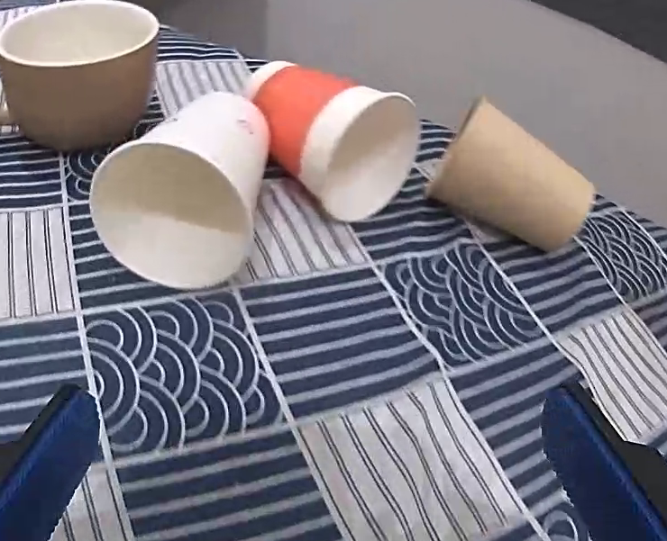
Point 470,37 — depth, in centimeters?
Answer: 84.1
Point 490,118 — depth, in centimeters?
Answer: 29.3
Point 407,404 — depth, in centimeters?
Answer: 23.7
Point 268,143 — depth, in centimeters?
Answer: 28.5
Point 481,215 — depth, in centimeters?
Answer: 32.1
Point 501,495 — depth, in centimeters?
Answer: 21.3
